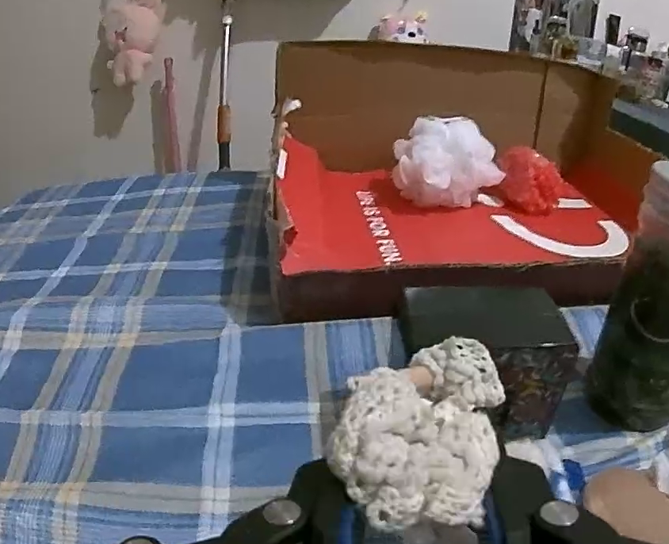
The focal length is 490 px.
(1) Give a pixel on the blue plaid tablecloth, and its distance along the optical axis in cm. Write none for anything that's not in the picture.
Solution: <61, 344>, 25.6 centimetres
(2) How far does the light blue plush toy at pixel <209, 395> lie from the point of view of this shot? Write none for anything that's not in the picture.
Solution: none
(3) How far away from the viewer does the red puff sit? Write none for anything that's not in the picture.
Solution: It's about 41.2 centimetres away.
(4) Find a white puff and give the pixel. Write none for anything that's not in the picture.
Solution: <445, 162>
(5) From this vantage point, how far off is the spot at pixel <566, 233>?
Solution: Estimated at 39.0 centimetres.
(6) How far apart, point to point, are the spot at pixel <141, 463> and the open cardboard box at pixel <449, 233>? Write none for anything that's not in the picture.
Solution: About 28.1 centimetres, straight-line.
